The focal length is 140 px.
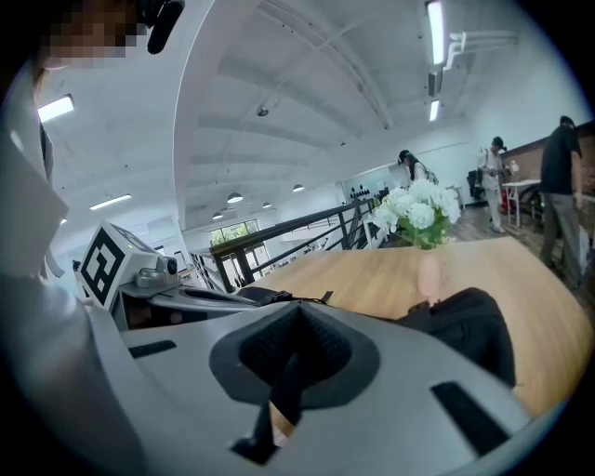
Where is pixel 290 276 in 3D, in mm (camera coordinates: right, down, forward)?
(-45, 218, 701)

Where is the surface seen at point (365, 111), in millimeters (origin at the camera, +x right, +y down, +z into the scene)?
(1911, -3540, 3010)

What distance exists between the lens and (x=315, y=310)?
0.306ft

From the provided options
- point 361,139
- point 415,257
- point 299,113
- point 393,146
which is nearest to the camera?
point 415,257

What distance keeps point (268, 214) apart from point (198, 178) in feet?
9.736

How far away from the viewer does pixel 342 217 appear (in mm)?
1792

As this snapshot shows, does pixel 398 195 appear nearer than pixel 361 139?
Yes

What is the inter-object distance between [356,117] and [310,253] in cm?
462.2

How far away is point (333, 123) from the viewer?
350.0cm

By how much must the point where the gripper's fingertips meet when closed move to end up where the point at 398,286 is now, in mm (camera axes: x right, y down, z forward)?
(309, 107, 253)

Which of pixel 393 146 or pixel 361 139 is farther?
pixel 361 139

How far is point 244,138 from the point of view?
10.553 ft

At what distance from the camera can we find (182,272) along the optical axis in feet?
5.481

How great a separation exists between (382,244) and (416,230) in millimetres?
2876

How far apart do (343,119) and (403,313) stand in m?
4.863

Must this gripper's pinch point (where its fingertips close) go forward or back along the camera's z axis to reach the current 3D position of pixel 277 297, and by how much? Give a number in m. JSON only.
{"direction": "forward", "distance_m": 0.166}

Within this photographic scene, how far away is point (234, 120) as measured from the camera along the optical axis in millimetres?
2492

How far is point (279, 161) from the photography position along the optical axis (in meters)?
4.767

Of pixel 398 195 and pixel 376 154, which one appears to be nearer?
pixel 398 195

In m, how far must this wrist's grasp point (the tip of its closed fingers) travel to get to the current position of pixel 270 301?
0.180

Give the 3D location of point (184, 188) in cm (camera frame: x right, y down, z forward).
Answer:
(-203.9, -82.0, 201.5)

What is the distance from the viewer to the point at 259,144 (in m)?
3.678

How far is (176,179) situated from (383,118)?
18.245 feet

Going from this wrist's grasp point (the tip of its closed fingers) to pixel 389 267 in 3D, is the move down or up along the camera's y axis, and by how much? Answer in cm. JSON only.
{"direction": "down", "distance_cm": 7.6}

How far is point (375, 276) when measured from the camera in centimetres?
46.3

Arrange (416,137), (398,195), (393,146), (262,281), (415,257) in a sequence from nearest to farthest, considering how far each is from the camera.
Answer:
(398,195) → (415,257) → (262,281) → (416,137) → (393,146)

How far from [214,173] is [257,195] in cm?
212.9
